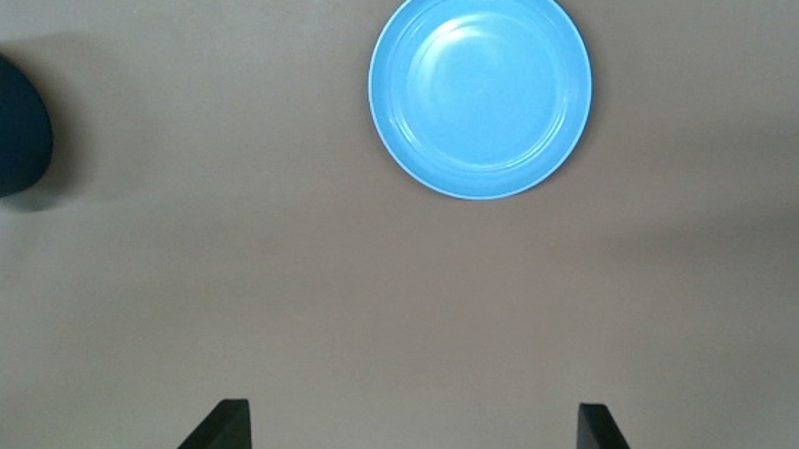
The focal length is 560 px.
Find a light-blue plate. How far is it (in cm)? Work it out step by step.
Pixel: (482, 73)
Edge pixels: (369, 86), (590, 86)
Size in pixels = 590 - 369 = 221 px
Physical size ~ 19.8 cm
Depth = focal length * physical size / size in pixels = 560 * 19.8 / 221 = 50.2 cm
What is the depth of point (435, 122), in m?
0.523
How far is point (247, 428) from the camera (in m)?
0.150
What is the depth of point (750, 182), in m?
0.505
